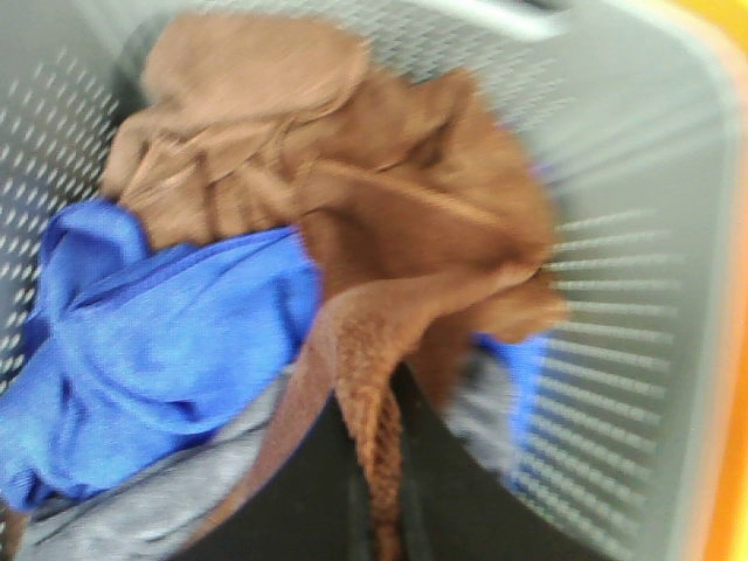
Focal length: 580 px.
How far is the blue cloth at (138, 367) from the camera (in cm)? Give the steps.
Actual size ≈ 10.5 cm
Edges: (27, 351), (266, 386)
Apparent size = √((266 - 27)² + (386 - 351)²) = 242 px
Depth = focal length · actual size / apparent size = 580 · 10.5 / 242 = 25.2 cm
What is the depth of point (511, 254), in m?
0.278
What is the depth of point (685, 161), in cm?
21.9
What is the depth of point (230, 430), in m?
0.256
